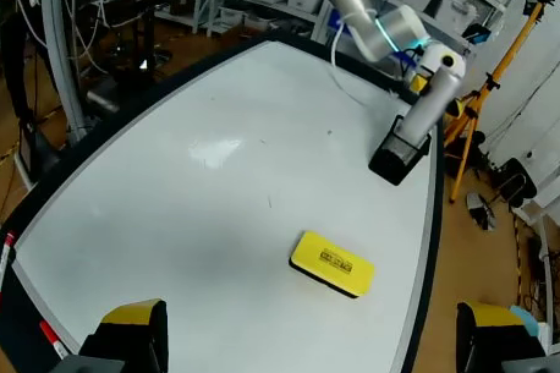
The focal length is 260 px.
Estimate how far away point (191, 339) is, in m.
0.24
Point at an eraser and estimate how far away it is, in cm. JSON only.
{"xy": [333, 265], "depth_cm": 32.0}
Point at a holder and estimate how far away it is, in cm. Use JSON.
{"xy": [400, 154], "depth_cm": 44.3}
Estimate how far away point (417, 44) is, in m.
0.47
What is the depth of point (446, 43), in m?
1.77
